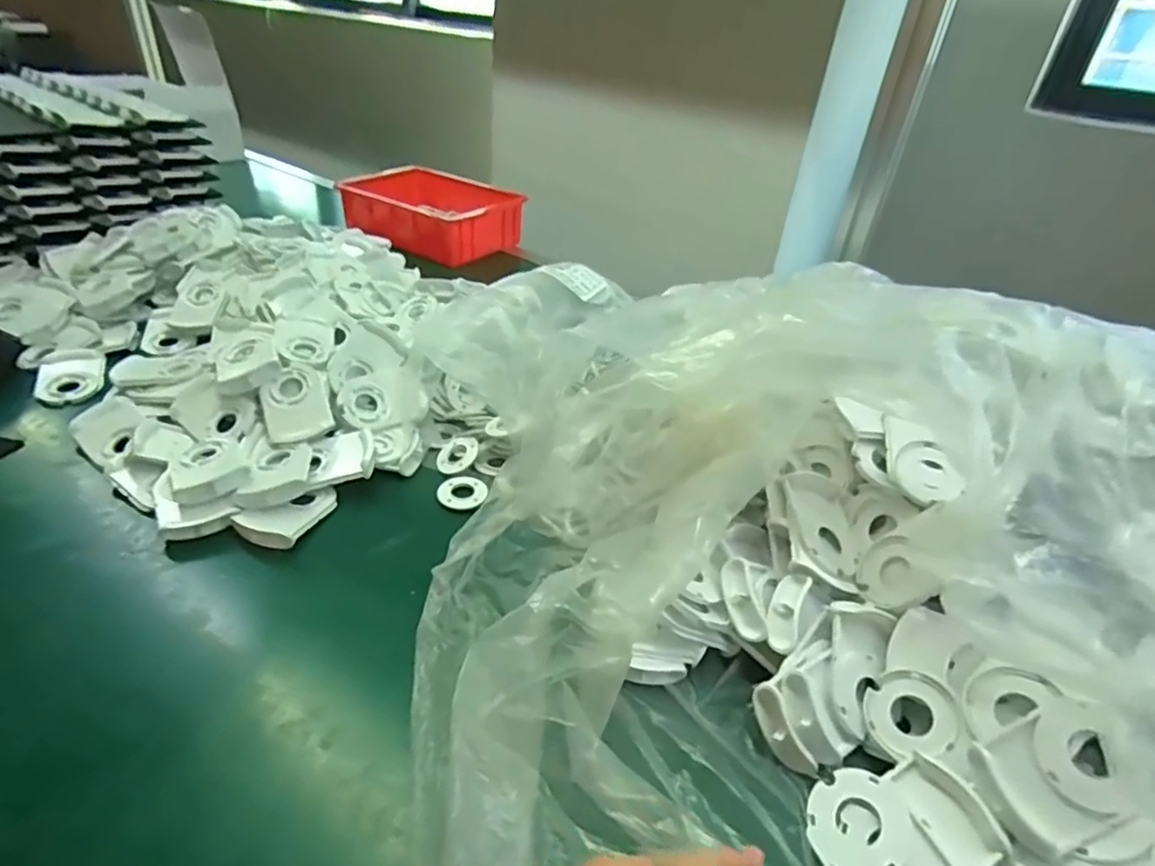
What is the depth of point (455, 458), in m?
0.614
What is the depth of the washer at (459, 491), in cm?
58.4
